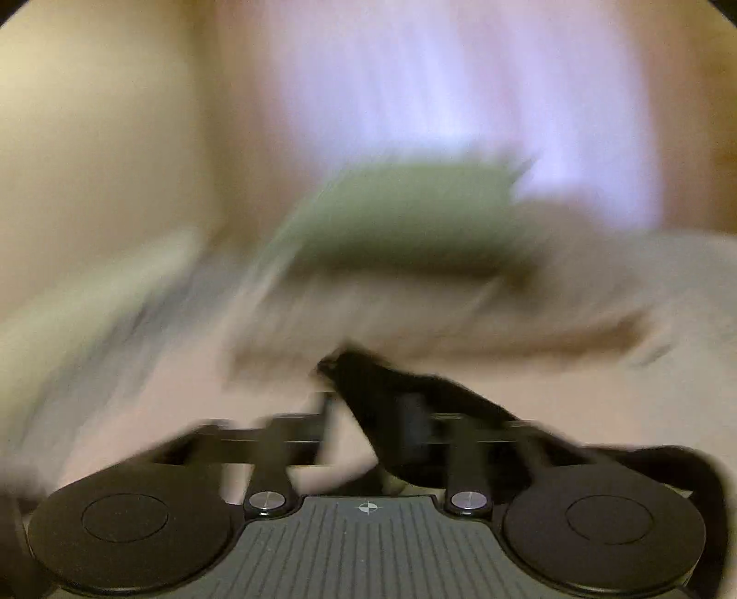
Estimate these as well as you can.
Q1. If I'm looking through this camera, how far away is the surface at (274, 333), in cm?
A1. It's about 55.0 cm away.

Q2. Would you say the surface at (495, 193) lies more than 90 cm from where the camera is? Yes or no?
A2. no

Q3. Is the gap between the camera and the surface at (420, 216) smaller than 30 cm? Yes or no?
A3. no

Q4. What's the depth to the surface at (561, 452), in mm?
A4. Approximately 72 mm.

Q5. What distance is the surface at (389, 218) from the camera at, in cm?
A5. Somewhere near 49.8 cm.

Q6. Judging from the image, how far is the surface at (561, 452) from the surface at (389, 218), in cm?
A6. Straight line: 46.4 cm.

